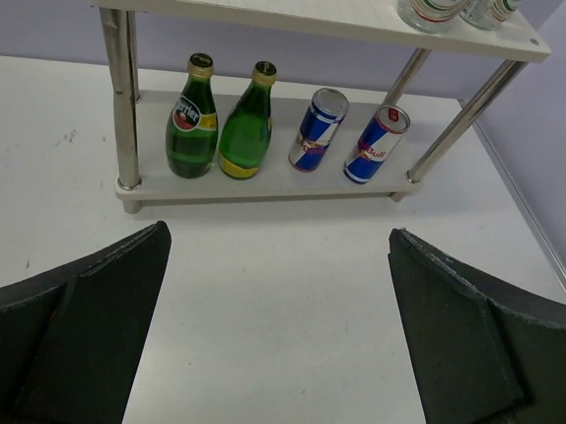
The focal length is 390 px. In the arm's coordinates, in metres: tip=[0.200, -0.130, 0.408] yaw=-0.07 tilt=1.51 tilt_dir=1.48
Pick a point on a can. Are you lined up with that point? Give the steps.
Can: at (389, 122)
Spot straight below the gripper: (187, 390)
Offset right in the image ≈ 0.205 m
Offset up in the image ≈ 0.317 m
Image right, in the arm's axes = (cos(yaw), sin(yaw)) = (cos(-0.07), sin(-0.07)) = (0.998, -0.070)
Image up, in the arm's axes = (-sin(yaw), cos(yaw)) = (0.070, 0.998)
Move = offset right × image right + offset up × image up = 0.205 × (0.998, -0.070) + 0.317 × (0.070, 0.998) = (0.227, 0.302) m
New position = tip + move = (0.200, -0.130) + (0.227, 0.302) = (0.427, 0.172) m
Distance to move = √(0.227² + 0.302²) = 0.378 m
Lined up (within 0.02 m)? 0.378 ≥ 0.02, so no
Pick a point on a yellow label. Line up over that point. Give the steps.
Yellow label: at (228, 167)
Spot straight below the gripper: (187, 390)
Offset right in the image ≈ 0.003 m
Offset up in the image ≈ 0.270 m
Image right, in the arm's axes = (cos(yaw), sin(yaw)) = (cos(-0.07), sin(-0.07)) = (0.998, -0.070)
Image up, in the arm's axes = (-sin(yaw), cos(yaw)) = (0.070, 0.998)
Move = offset right × image right + offset up × image up = 0.003 × (0.998, -0.070) + 0.270 × (0.070, 0.998) = (0.022, 0.269) m
New position = tip + move = (0.200, -0.130) + (0.022, 0.269) = (0.222, 0.139) m
Distance to move = √(0.022² + 0.269²) = 0.270 m
Lined up to begin with (within 0.02 m)? 0.270 ≥ 0.02, so no
